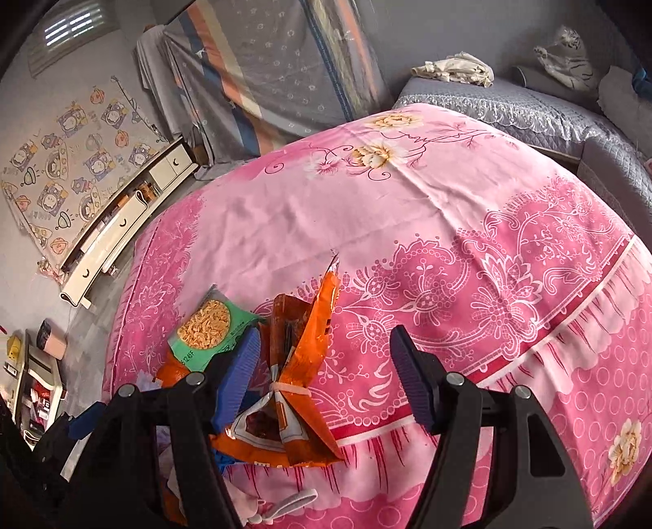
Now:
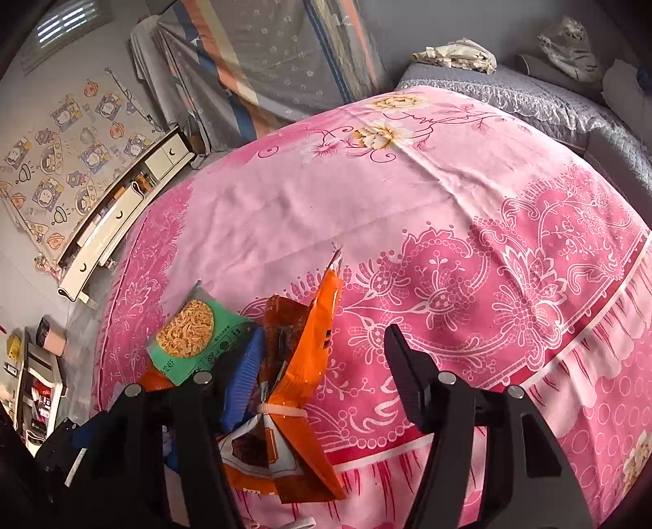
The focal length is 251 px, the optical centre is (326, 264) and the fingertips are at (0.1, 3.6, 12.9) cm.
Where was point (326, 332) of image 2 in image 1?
[326, 321]
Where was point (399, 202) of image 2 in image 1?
[392, 216]
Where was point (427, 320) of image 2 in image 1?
[414, 317]
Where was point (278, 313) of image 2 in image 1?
[285, 309]
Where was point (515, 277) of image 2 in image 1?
[492, 280]
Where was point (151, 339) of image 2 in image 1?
[171, 334]
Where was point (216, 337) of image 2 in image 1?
[232, 331]
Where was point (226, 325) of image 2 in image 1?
[241, 321]
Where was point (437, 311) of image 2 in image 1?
[422, 310]
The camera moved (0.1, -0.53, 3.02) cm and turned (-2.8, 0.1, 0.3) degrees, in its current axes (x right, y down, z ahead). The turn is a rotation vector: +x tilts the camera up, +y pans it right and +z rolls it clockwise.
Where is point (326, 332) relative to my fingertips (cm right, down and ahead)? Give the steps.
Same point in image 1: (326, 321)
Lens distortion: small
With the camera's turn undone = (326, 321) rotated by (2.8, -0.1, -0.3) degrees = (326, 308)
Shift in y = 308 - 332 = -24 px
Pixels from centre = 308 - 264 = 44 px
Depth = (focal length · move down - pixels from centre · move ahead) / shift = (251 · (-0.53) - 44 · 3.02) / (-24) = (-133.03 - 132.88) / (-24) = -265.91 / (-24) = 11.1 cm
Right of the camera = (x - centre x) · depth / focal length = (326 - 326) · 11.1 / 251 = 0.0 cm
Down from the camera = (y - centre y) · depth / focal length = (332 - 264) · 11.1 / 251 = 3.0 cm
From the fingertips = (right, down, depth) - fingertips = (0.0, 3.0, 11.1) - (0.1, 3.6, 12.9) = (-0.1, -0.6, -1.8) cm
Between the fingers? yes
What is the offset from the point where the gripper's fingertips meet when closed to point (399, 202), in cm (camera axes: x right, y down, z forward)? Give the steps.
Same point in image 1: (392, 216)
Lens distortion: small
With the camera's turn undone = (392, 216) rotated by (2.8, -0.1, -0.3) degrees = (392, 203)
Shift in x = 392 - 399 = -7 px, too small to triangulate
Depth ≈ 20.9 cm
Right of the camera ≈ 6.4 cm
Down from the camera ≈ -5.4 cm
From the fingertips = (right, down, depth) - fingertips = (6.4, -5.4, 20.9) - (0.1, 3.6, 12.9) = (6.3, -9.0, 8.0) cm
Between the fingers? no
